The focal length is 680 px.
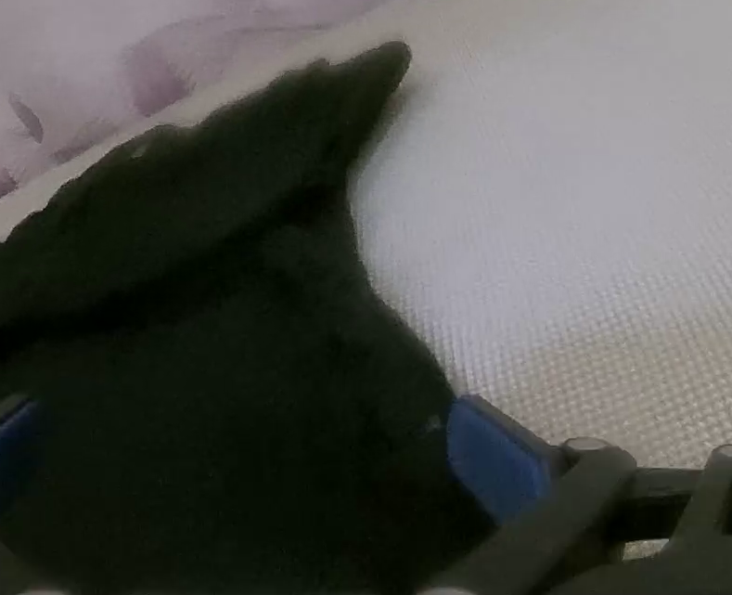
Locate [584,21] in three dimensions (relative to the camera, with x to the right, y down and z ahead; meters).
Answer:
(0.133, -0.154, 0.366)

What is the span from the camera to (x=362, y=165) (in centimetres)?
35.8

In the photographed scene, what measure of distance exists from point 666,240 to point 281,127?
24.0 cm

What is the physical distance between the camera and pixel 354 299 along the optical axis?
256 millimetres

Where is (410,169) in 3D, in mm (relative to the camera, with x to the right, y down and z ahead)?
(22, -61, 331)

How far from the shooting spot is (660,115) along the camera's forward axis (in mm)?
258

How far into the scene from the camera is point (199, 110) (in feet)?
1.958

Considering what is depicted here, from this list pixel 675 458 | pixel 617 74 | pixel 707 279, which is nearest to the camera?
pixel 675 458

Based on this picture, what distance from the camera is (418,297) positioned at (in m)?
0.249

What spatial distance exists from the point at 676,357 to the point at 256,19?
0.554m

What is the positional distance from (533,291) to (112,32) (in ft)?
1.830

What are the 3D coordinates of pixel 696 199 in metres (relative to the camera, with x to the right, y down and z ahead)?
(0.113, -0.030, 0.213)

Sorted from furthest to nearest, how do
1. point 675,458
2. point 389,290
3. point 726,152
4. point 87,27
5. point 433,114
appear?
point 87,27 → point 433,114 → point 389,290 → point 726,152 → point 675,458

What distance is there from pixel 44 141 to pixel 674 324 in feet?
2.266

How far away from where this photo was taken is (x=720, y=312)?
0.176m

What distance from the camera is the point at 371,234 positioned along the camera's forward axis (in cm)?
29.9

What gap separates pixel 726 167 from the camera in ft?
0.707

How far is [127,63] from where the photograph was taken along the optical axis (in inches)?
25.13

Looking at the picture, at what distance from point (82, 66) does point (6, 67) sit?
8.5 centimetres

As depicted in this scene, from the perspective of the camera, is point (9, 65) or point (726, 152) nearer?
point (726, 152)

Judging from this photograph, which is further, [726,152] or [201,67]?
[201,67]

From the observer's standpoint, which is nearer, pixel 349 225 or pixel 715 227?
pixel 715 227

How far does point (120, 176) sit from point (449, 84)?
0.223m
